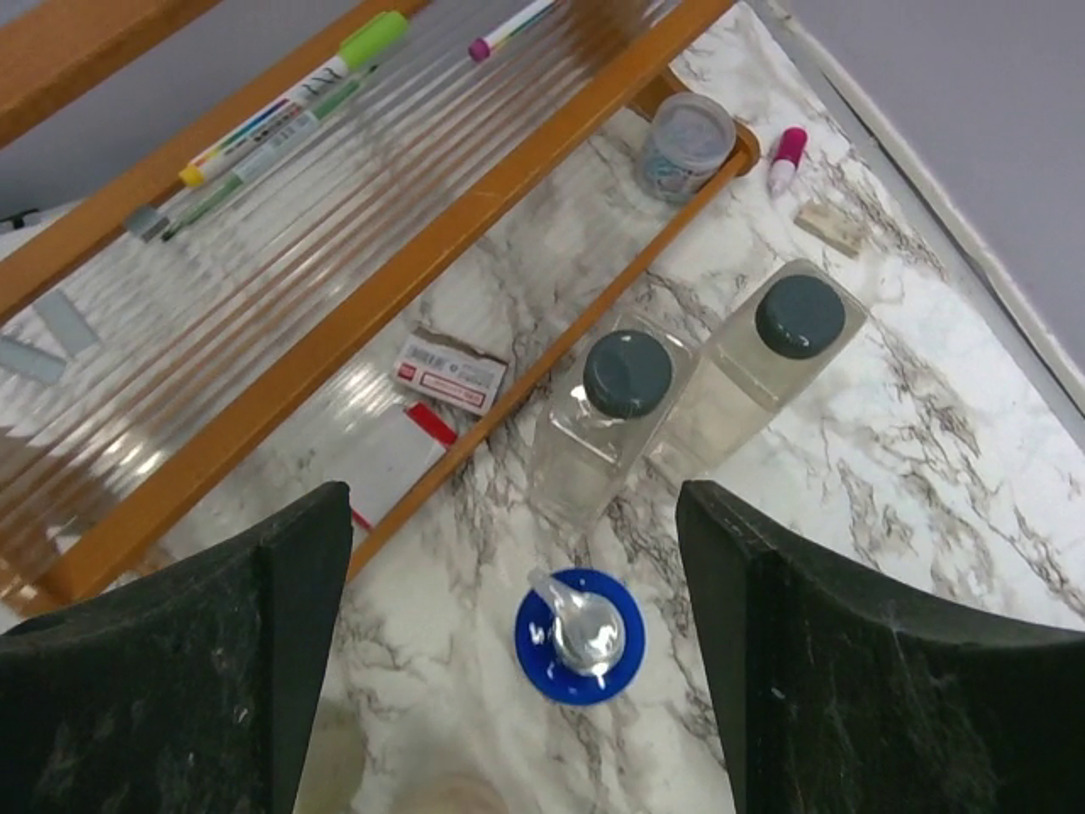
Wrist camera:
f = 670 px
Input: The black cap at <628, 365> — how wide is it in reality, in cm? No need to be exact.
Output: Roughly 4cm
